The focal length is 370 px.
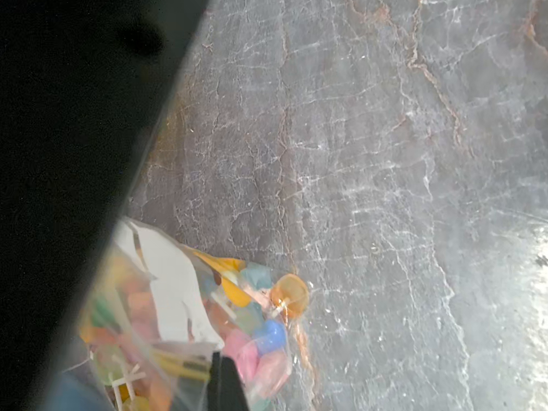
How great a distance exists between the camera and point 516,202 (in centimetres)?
23.6

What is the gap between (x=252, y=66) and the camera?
28.8 cm

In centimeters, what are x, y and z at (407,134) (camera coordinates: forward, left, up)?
(25.5, -8.3, 4.4)

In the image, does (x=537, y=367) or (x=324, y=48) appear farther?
(x=324, y=48)

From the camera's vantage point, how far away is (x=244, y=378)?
13.9cm

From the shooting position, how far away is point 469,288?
0.759 feet

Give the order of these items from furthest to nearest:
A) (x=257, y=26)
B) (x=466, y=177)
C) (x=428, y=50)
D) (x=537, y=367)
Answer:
1. (x=257, y=26)
2. (x=428, y=50)
3. (x=466, y=177)
4. (x=537, y=367)

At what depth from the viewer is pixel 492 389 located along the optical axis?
0.723 feet

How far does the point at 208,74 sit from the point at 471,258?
0.217m

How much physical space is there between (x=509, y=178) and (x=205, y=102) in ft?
0.675

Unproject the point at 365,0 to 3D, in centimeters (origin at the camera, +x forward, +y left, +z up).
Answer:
(28.1, -6.6, 14.5)

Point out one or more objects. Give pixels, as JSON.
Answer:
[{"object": "bag", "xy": [176, 302]}]

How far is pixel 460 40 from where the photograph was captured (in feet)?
0.857

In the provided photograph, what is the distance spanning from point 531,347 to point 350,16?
0.725 ft

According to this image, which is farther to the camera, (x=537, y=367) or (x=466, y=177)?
(x=466, y=177)

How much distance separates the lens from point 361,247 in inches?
9.65

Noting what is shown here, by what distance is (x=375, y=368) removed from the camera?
0.230 m

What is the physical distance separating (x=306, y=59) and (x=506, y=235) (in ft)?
0.536
